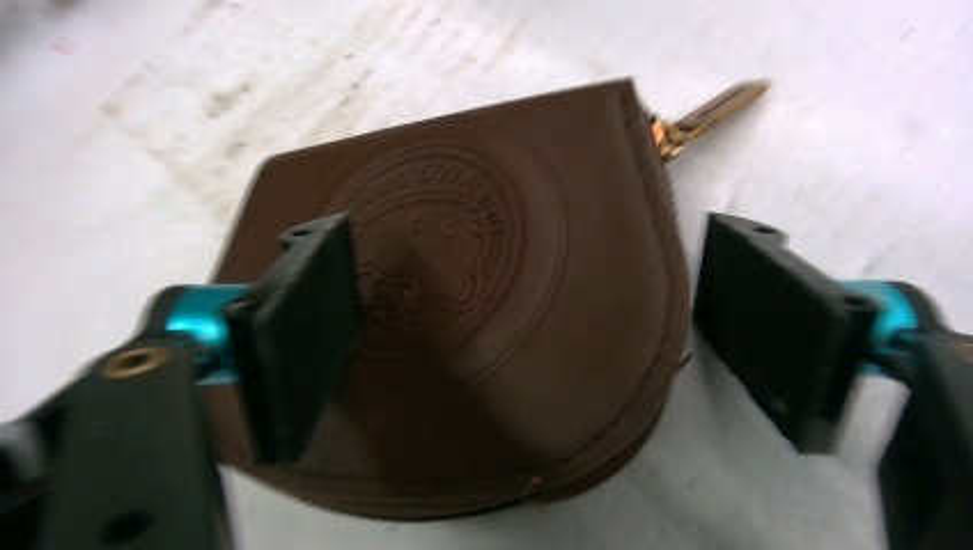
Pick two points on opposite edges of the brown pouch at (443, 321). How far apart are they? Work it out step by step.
Physical span ~ 7.9 cm
Edges: (405, 128), (481, 510)
Span in pixels = sqrt((481 - 405)**2 + (510 - 128)**2) = 389 px
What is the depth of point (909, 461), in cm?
5.9
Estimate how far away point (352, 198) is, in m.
0.11
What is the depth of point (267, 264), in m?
0.11
